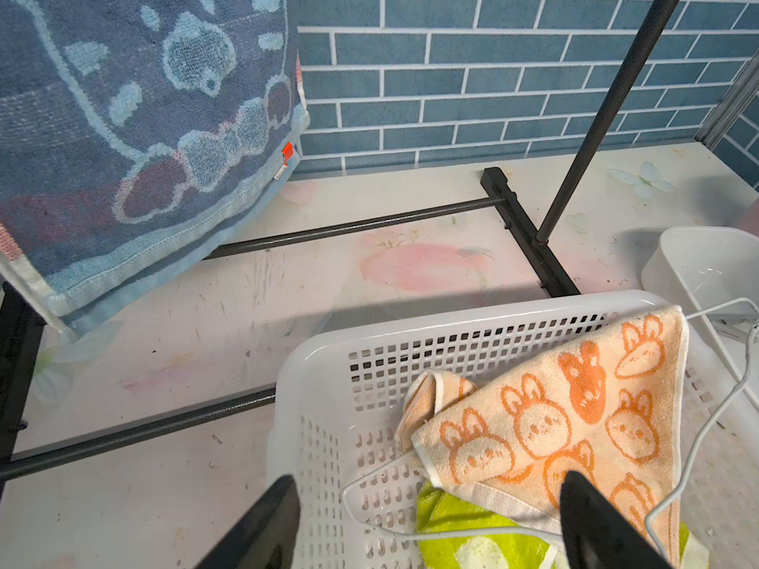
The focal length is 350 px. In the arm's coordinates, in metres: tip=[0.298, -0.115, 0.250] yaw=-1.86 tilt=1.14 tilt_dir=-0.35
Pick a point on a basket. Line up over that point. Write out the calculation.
Basket: pixel (754, 513)
Going straight down, the gripper lands at: (393, 540)
Gap right in the image: about 0.255 m
Gap up in the image: about 0.011 m
Image right, in the arm's axes = (cos(yaw), sin(yaw)) = (cos(-1.86), sin(-1.86)) = (-0.285, -0.958)
Image up, in the arm's axes = (-sin(yaw), cos(yaw)) = (0.958, -0.285)
Move = gap right * image right + gap up * image up = 0.255 * (-0.285, -0.958) + 0.011 * (0.958, -0.285) = (-0.062, -0.247) m
Target = tip + move = (0.298, -0.115) + (-0.062, -0.247) = (0.236, -0.362) m
Distance to move = sqrt((-0.062)^2 + (-0.247)^2) = 0.255 m
Lined up already (within 0.02 m)? 0.255 >= 0.02, so no
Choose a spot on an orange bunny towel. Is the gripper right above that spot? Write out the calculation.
Orange bunny towel: pixel (580, 409)
Going straight down, the gripper lands at: (393, 540)
Gap right in the image: about 0.152 m
Gap up in the image: about 0.083 m
Image right, in the arm's axes = (cos(yaw), sin(yaw)) = (cos(-1.86), sin(-1.86)) = (-0.285, -0.958)
Image up, in the arm's axes = (-sin(yaw), cos(yaw)) = (0.958, -0.285)
Move = gap right * image right + gap up * image up = 0.152 * (-0.285, -0.958) + 0.083 * (0.958, -0.285) = (0.036, -0.169) m
Target = tip + move = (0.298, -0.115) + (0.036, -0.169) = (0.334, -0.284) m
Distance to move = sqrt(0.036^2 + (-0.169)^2) = 0.173 m
Lined up (within 0.02 m)? 0.173 >= 0.02, so no
